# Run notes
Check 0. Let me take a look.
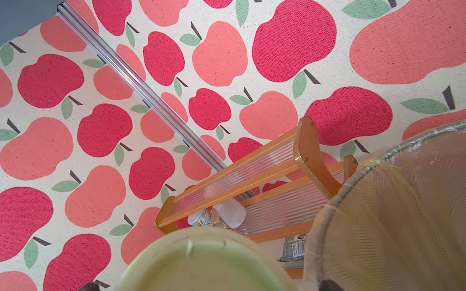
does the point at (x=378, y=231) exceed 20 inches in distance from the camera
No
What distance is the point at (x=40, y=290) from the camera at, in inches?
21.7 inches
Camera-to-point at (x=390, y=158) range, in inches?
11.6 inches
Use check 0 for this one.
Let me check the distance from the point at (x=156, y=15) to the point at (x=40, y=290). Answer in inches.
29.8 inches
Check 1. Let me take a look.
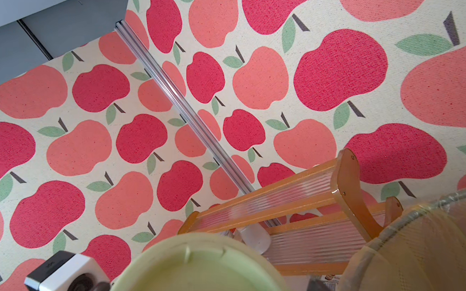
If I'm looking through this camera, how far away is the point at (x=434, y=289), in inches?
10.9 inches
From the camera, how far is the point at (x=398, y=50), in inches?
17.6 inches
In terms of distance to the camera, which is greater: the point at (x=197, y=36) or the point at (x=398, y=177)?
The point at (x=197, y=36)
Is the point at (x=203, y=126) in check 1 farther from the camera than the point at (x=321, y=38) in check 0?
Yes
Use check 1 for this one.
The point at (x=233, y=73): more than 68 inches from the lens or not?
No
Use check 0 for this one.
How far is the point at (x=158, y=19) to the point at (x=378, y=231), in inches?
26.4 inches
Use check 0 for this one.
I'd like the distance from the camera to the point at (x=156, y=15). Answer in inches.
25.4 inches
